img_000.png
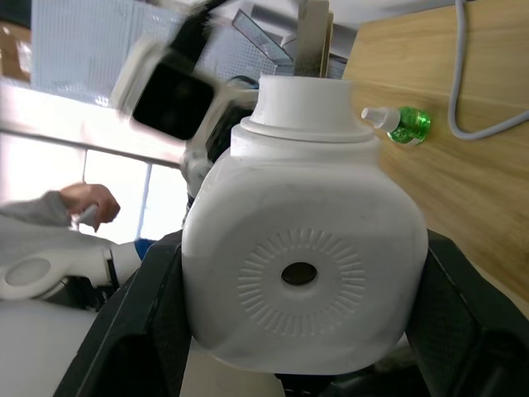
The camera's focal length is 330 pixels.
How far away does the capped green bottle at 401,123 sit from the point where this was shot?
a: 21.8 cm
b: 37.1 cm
b
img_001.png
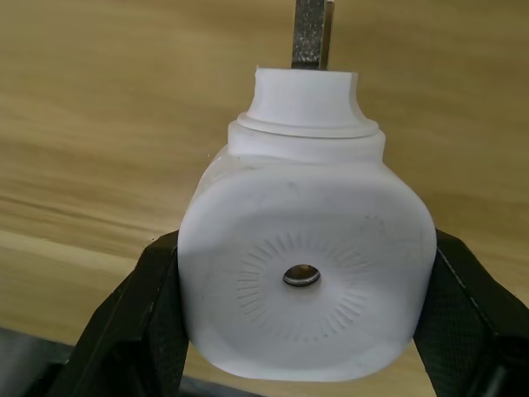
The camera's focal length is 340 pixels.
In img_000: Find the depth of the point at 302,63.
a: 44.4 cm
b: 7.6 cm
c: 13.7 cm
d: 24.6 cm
b
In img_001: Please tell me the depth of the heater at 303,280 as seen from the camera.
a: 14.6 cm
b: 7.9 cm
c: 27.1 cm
b
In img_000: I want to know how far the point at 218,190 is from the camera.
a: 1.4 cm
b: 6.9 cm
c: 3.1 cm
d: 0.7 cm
b
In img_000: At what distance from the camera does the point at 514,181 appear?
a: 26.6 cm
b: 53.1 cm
a
